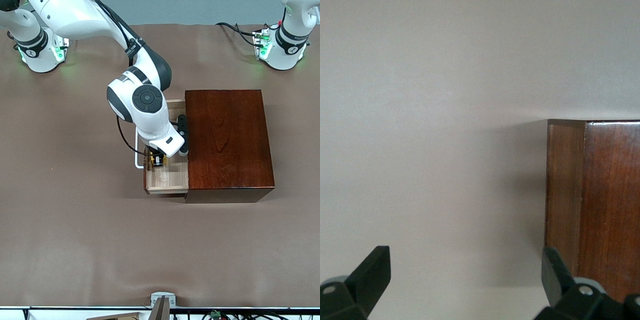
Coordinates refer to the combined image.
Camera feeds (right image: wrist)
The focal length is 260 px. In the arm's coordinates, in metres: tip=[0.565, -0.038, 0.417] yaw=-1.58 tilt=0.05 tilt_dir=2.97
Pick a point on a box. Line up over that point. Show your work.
Box: at (626, 200)
Spot straight below the gripper: (479, 164)
Gap right in the picture ≈ 0.218 m
Gap up in the picture ≈ -0.026 m
Picture right, in the arm's axes = (cos(yaw), sin(yaw)) = (cos(-1.58), sin(-1.58)) = (-0.009, -1.000)
Picture up, in the arm's axes = (-sin(yaw), cos(yaw)) = (1.000, -0.009)
Move = gap right × picture right + gap up × picture up = 0.218 × (-0.009, -1.000) + (-0.026) × (1.000, -0.009) = (-0.028, -0.218) m
Target = tip + move = (0.565, -0.038) + (-0.028, -0.218) = (0.537, -0.256) m
Distance to move = √((-0.028)² + (-0.218)²) = 0.220 m
Lined up before moving (within 0.02 m)? 0.220 ≥ 0.02, so no
